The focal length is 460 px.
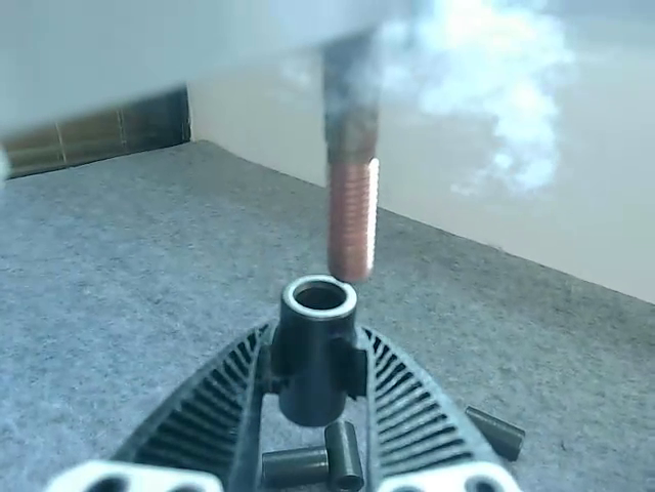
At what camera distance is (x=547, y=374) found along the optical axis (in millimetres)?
330

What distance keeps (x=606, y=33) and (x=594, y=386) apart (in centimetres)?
27.8

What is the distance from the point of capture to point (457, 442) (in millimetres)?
84

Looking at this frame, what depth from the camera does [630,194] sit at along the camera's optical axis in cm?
40.2

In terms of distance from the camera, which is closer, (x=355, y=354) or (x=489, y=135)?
(x=355, y=354)

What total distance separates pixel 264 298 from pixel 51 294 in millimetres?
173

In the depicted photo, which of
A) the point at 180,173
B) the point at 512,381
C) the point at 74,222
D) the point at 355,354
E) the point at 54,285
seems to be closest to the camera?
the point at 355,354

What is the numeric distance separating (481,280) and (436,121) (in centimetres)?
17.7

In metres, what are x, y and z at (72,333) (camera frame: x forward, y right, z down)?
(0.340, -0.196, 0.064)

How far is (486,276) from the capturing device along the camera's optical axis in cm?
44.3

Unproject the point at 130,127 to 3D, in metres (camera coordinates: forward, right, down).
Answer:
(0.704, -0.317, -0.180)

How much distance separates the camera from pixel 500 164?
465 mm

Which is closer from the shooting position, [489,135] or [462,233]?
[489,135]

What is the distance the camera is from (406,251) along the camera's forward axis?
18.75 inches

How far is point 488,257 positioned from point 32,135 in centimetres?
60.5

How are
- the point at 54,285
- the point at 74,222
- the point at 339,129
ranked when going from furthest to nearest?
1. the point at 74,222
2. the point at 54,285
3. the point at 339,129

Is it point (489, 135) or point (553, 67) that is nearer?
point (553, 67)

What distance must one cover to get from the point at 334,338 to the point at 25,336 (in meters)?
0.324

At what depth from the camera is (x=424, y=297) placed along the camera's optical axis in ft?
1.331

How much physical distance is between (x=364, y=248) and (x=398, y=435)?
3.6 cm

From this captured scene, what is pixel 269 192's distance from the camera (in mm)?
597

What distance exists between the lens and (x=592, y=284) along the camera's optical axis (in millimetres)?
441

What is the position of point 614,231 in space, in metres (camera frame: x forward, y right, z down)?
(0.420, 0.249, -0.014)
